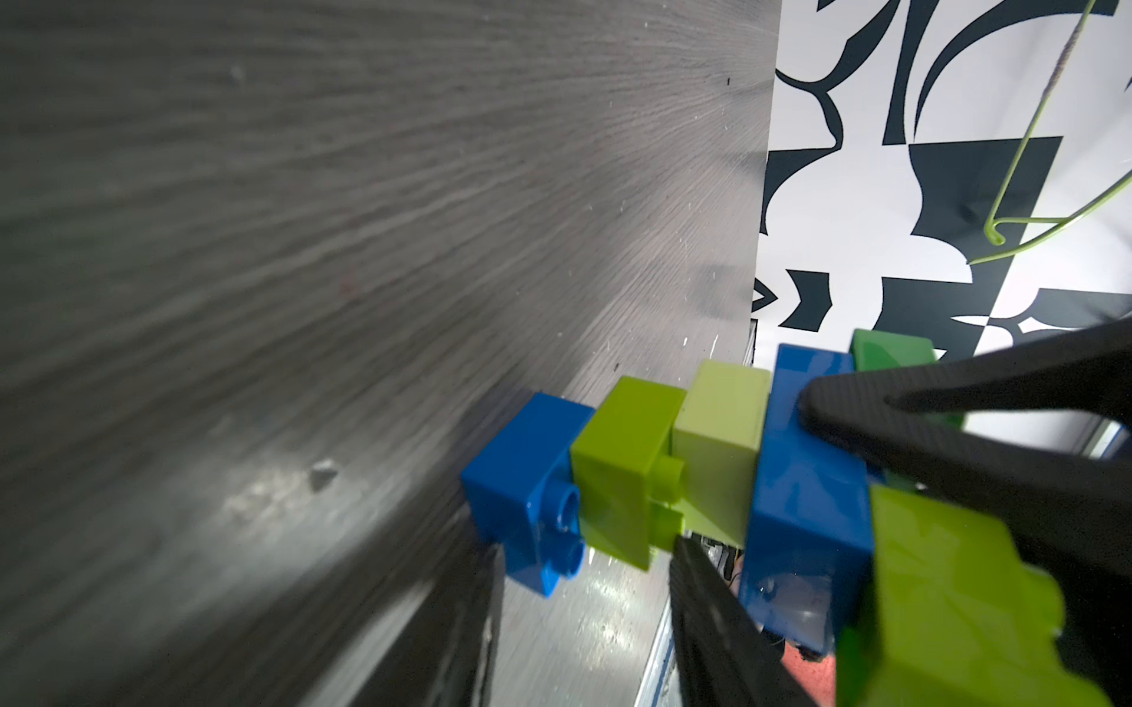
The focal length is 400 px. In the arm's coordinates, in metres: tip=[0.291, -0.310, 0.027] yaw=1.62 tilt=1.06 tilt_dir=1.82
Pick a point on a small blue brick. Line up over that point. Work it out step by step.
Small blue brick: at (520, 489)
Where the gripper would land: (573, 566)
Error right in the picture ≈ -0.016 m
Error up in the picture ≈ 0.029 m
Picture right, in the arm's axes = (cos(yaw), sin(yaw)) = (cos(1.62), sin(1.62)) = (-0.049, 0.999)
Picture up, in the arm's axes = (-sin(yaw), cos(yaw)) = (-0.999, -0.049)
Move = error right × picture right + error up × picture up = -0.016 × (-0.049, 0.999) + 0.029 × (-0.999, -0.049) = (-0.028, -0.017) m
Target = tip + move = (0.291, -0.310) + (-0.028, -0.017) = (0.263, -0.327) m
Length of the move = √((-0.028)² + (-0.017)²) = 0.033 m
Lined up to begin with (within 0.02 m)? 0.033 ≥ 0.02, so no
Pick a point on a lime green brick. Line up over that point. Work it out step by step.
Lime green brick: at (717, 430)
Where the gripper would land: (573, 566)
Error right in the picture ≈ 0.013 m
Error up in the picture ≈ 0.034 m
Picture right, in the arm's axes = (cos(yaw), sin(yaw)) = (cos(1.62), sin(1.62)) = (-0.049, 0.999)
Picture up, in the arm's axes = (-sin(yaw), cos(yaw)) = (-0.999, -0.049)
Move = error right × picture right + error up × picture up = 0.013 × (-0.049, 0.999) + 0.034 × (-0.999, -0.049) = (-0.035, 0.011) m
Target = tip + move = (0.291, -0.310) + (-0.035, 0.011) = (0.256, -0.299) m
Length of the move = √((-0.035)² + 0.011²) = 0.037 m
Lined up to begin with (within 0.02 m)? 0.037 ≥ 0.02, so no
